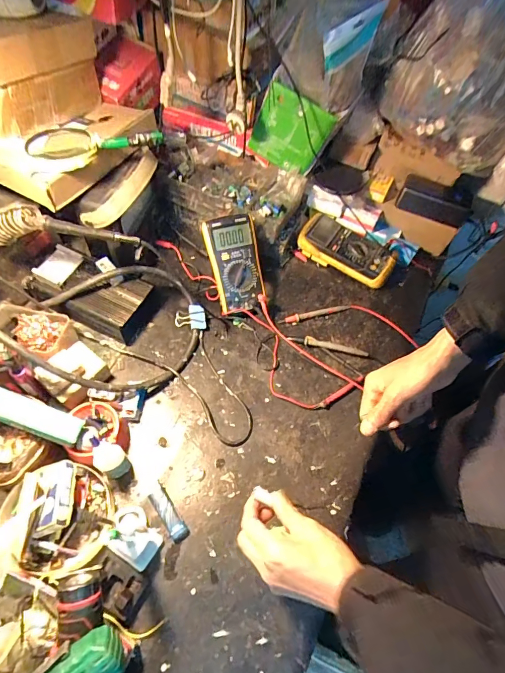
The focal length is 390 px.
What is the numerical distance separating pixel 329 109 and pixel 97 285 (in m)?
0.473

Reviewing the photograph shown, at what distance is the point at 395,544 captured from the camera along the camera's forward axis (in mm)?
1229

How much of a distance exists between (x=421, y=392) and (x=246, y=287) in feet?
1.124

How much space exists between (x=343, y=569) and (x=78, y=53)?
761 mm

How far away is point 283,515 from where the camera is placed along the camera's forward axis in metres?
0.443

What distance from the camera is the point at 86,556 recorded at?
48.6 centimetres

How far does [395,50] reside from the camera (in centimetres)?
61.9

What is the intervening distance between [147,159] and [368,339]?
0.480 meters

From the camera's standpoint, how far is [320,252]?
75.6cm

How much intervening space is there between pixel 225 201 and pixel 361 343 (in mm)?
355

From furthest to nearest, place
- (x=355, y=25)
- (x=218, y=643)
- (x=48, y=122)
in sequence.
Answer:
(x=48, y=122) > (x=355, y=25) > (x=218, y=643)

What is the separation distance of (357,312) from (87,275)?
493 mm

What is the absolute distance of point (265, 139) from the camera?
711mm

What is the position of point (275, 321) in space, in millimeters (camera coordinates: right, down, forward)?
(42, -26, 705)

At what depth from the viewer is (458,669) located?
29.7cm

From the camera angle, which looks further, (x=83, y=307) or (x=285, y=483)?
(x=83, y=307)

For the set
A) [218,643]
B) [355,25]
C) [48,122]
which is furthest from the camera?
[48,122]

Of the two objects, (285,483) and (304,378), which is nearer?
(285,483)

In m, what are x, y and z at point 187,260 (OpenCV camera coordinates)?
(-0.131, -0.153, 0.788)

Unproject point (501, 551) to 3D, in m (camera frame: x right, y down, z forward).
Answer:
(0.265, 0.229, 0.416)

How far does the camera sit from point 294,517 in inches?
17.15

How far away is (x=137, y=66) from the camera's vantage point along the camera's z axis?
27.20 inches

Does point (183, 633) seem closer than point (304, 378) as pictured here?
Yes
